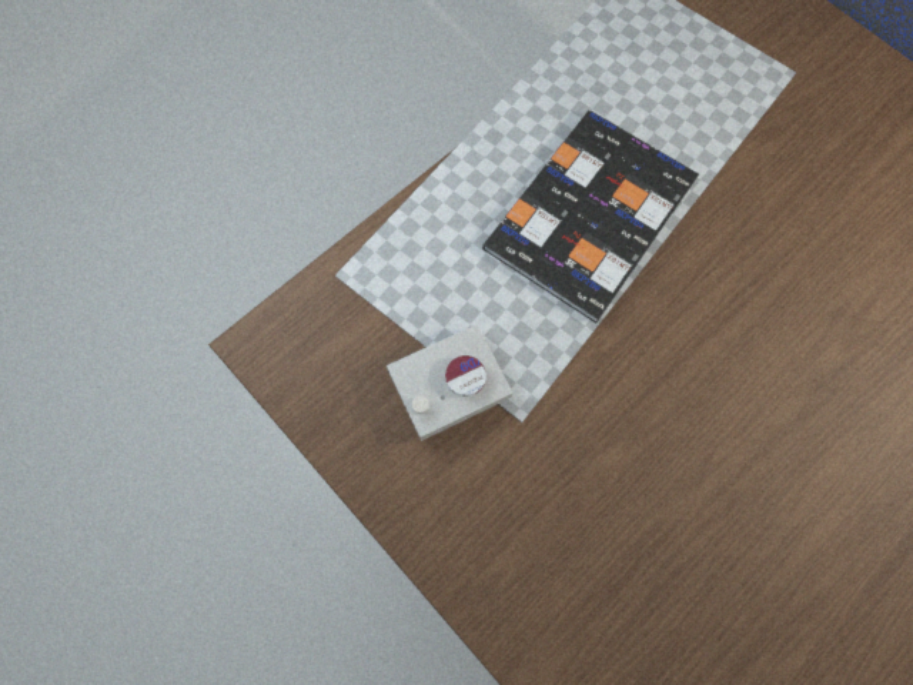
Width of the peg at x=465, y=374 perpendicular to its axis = 1.7 inches
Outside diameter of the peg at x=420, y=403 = 0.7 inches
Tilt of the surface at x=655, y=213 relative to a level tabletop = 0°
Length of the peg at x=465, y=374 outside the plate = 0.4 inches
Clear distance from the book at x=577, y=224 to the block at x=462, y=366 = 3.5 inches
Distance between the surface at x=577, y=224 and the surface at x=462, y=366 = 9.0 inches
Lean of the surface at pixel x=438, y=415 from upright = 90°
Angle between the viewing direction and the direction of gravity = 18°
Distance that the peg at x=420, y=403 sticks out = 0.4 inches
